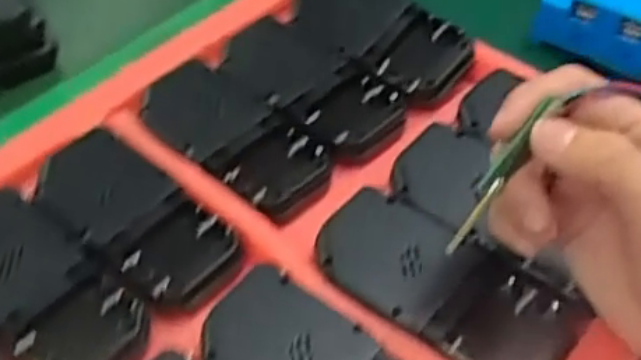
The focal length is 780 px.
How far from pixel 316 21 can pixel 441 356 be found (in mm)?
227

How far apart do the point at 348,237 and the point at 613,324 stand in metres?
0.116

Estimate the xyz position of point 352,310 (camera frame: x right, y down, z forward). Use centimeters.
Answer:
(1.4, 5.7, 34.3)

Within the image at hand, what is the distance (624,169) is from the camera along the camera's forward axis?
0.279m

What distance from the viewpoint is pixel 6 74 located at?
1.571 ft

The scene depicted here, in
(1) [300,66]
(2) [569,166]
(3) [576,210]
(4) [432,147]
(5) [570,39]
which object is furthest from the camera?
(5) [570,39]

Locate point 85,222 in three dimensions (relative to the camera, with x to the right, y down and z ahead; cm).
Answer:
(-11.2, 2.0, 36.7)

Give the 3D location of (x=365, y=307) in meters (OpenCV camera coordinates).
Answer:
(0.019, 0.055, 0.343)

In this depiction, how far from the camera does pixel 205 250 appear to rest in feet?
1.209

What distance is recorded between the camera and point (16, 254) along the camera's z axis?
1.158 feet

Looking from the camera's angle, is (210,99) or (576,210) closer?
(576,210)

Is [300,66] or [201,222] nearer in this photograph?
[201,222]

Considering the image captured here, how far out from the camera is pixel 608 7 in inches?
19.09

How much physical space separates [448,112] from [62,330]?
0.242 m

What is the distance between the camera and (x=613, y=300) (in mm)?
333

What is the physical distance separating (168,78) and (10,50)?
10.6 centimetres

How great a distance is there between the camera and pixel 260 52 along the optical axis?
1.502 feet

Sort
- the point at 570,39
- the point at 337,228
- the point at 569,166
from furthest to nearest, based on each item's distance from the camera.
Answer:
1. the point at 570,39
2. the point at 337,228
3. the point at 569,166

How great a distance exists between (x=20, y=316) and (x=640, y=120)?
0.874ft

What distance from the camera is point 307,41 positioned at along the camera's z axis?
468 millimetres

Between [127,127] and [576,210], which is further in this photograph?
[127,127]

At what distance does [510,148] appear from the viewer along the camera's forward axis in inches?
11.59
